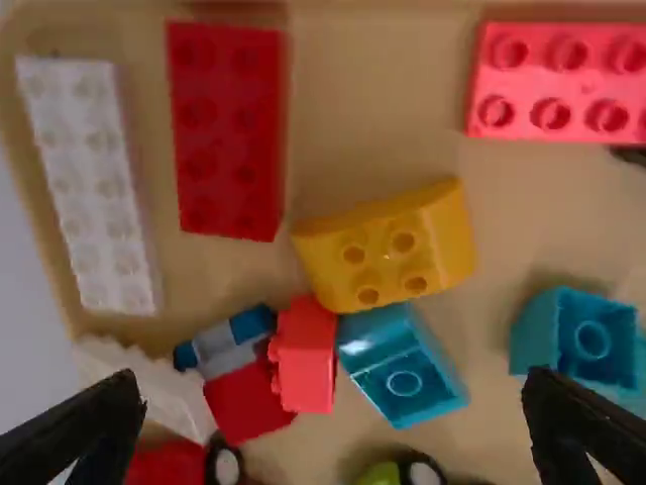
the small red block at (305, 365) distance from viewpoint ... 144 millimetres
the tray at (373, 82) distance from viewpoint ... 129 millimetres
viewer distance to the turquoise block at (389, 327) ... 146 millimetres
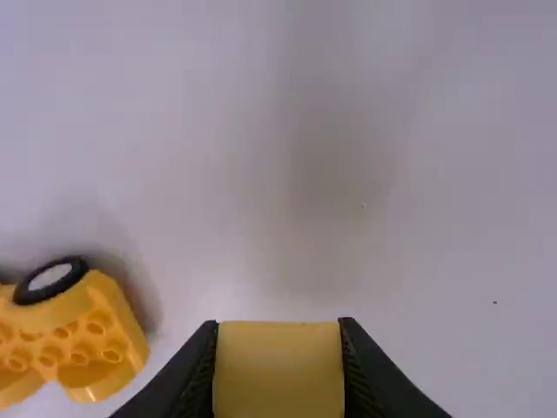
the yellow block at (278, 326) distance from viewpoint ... 89 millimetres
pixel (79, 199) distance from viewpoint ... 134 millimetres
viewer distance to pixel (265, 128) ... 116 millimetres
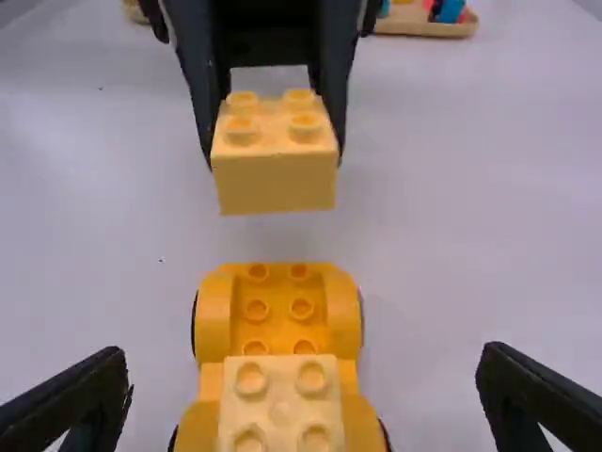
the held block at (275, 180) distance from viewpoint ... 98 millimetres
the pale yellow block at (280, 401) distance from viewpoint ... 99 millimetres
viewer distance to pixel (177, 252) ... 180 millimetres
